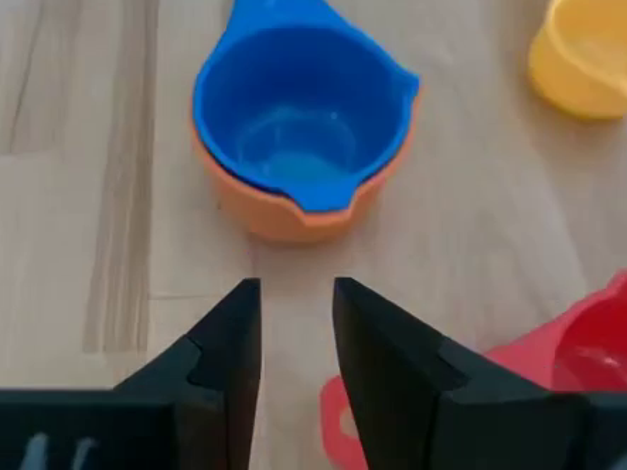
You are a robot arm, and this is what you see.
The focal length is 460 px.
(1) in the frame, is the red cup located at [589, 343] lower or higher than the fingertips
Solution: Lower.
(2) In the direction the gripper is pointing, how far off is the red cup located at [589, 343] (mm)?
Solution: About 49 mm.
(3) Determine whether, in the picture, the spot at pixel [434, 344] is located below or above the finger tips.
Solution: Below.
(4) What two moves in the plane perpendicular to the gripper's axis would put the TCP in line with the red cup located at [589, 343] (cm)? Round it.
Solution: Right 12 cm, down 5 cm.
